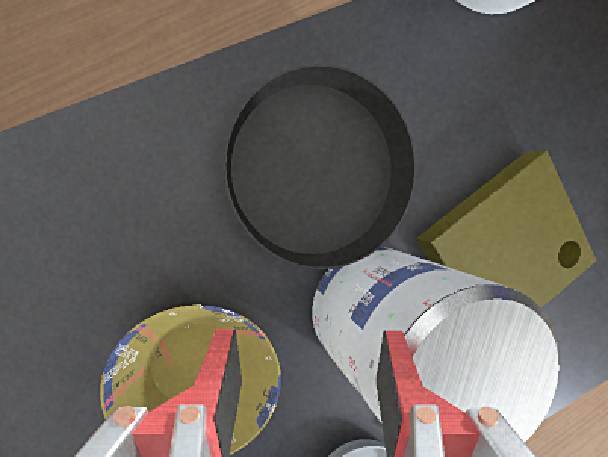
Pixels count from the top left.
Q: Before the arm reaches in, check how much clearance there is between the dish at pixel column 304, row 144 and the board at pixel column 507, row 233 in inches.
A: Approx. 1 inch.
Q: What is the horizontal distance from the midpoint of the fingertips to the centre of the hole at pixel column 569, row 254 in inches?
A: Approx. 8 inches.
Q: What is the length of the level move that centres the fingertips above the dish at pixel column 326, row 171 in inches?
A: Approx. 3 inches.
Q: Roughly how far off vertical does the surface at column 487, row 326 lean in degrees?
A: Approx. 90°.
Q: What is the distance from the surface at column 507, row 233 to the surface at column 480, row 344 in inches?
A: Approx. 5 inches.
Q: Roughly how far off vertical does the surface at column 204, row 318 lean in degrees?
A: Approx. 35°.
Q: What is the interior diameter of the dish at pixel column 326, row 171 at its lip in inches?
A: Approx. 4 inches.
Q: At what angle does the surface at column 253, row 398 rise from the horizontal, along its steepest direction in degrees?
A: Approx. 57°.
